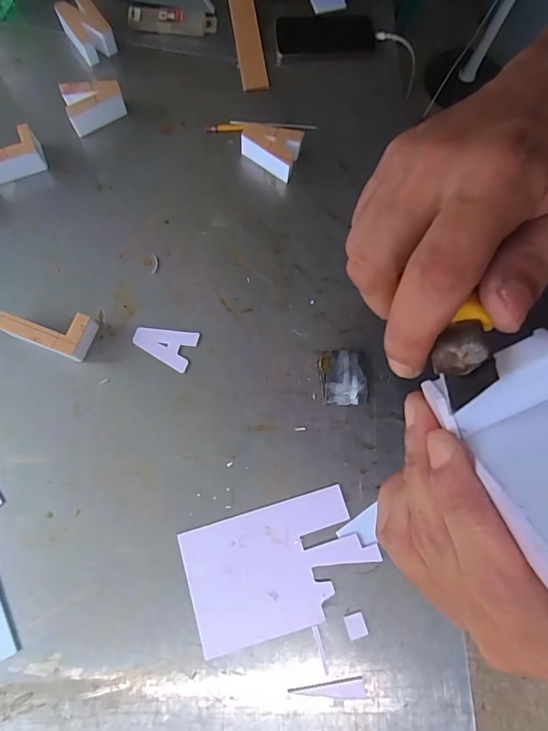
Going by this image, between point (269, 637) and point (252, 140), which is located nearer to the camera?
point (269, 637)

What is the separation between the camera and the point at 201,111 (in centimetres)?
67.8

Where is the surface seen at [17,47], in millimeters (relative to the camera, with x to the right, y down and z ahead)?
(-429, -532, 685)

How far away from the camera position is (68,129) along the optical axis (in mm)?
667

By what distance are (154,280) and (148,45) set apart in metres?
0.429

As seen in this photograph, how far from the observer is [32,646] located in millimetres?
512

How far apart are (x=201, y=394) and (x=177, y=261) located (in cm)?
19.6

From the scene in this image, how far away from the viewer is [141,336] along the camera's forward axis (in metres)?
0.591

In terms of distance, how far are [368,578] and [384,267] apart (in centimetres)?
48.7

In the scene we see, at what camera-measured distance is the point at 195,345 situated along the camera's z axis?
0.593m

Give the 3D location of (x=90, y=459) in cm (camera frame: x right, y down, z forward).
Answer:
(-23.6, 11.9, 55.6)

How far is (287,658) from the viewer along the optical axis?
533 mm

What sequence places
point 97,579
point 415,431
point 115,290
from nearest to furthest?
point 415,431
point 97,579
point 115,290

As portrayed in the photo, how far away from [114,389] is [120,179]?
319 mm

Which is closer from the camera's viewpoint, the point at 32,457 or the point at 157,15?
the point at 32,457

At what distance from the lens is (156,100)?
679mm

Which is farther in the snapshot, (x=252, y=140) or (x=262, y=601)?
(x=252, y=140)

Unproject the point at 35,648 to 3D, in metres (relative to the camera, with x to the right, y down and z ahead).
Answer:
(-0.279, 0.329, 0.512)

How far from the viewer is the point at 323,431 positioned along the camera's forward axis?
583 millimetres

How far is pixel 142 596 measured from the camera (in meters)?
0.527

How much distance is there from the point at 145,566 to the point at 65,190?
0.542 m

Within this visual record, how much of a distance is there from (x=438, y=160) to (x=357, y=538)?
0.494 m

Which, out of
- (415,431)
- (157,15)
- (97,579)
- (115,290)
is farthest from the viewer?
(157,15)
